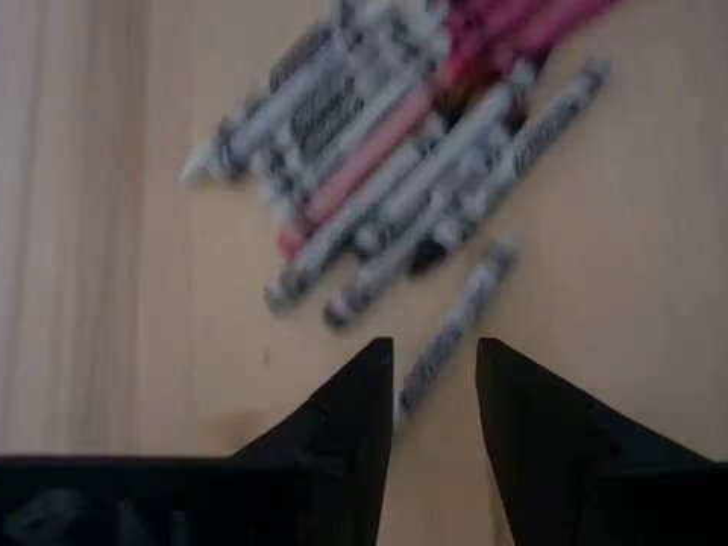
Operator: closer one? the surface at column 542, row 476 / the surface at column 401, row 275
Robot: the surface at column 542, row 476
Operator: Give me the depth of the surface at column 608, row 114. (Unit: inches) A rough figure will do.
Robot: 6 in
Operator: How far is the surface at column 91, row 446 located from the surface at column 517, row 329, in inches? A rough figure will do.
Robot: 6 in
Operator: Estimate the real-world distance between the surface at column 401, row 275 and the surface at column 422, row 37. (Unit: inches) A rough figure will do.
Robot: 3 in
